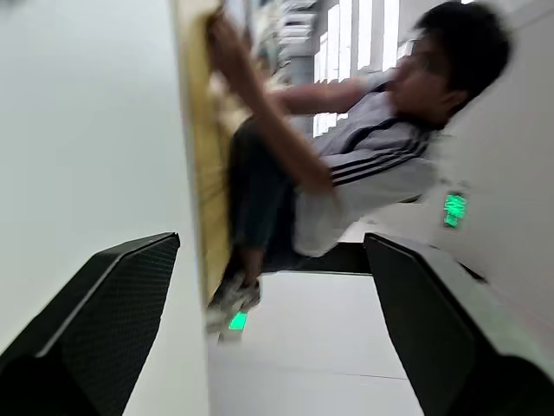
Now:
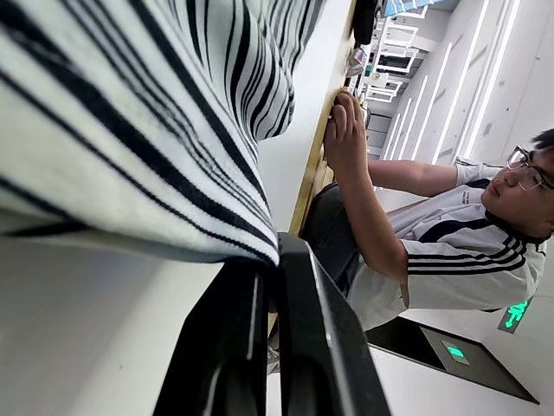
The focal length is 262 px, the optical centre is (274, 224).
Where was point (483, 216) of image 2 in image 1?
[390, 116]
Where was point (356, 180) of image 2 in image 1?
[259, 104]
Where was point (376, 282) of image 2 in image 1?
[317, 206]
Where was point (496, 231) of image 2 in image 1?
[403, 126]
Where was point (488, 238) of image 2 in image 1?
[397, 134]
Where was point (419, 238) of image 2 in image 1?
[339, 151]
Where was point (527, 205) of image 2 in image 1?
[422, 92]
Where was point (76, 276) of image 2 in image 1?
out of view
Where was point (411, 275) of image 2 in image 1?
[337, 186]
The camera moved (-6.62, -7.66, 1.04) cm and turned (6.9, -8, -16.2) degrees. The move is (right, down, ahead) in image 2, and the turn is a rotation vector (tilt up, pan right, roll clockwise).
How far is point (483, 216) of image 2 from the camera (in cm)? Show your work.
Same point in image 1: (390, 116)
Lens distortion: small
Without the rotation = (390, 116) rotated by (-6.9, 8, 16.2) degrees = (455, 187)
Parallax in y = 187 - 216 = -29 px
Pixels from centre = 187 - 224 = -37 px
Depth = (focal length * move down - pixels from centre * move ahead) / parallax = (262 * (-7.66) - (-37) * 1.04) / (-29) = (-2006.92 - (-38.48)) / (-29) = -1968.44 / (-29) = 67.9 cm
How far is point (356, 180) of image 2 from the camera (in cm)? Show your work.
Same point in image 1: (259, 104)
Lens distortion: small
Without the rotation = (259, 104) rotated by (-6.9, 8, 16.2) degrees = (324, 145)
Parallax in y = 145 - 180 = -35 px
Pixels from centre = 145 - 224 = -79 px
Depth = (focal length * move down - pixels from centre * move ahead) / parallax = (262 * (-7.66) - (-79) * 1.04) / (-35) = (-2006.92 - (-82.16)) / (-35) = -1924.76 / (-35) = 55.0 cm
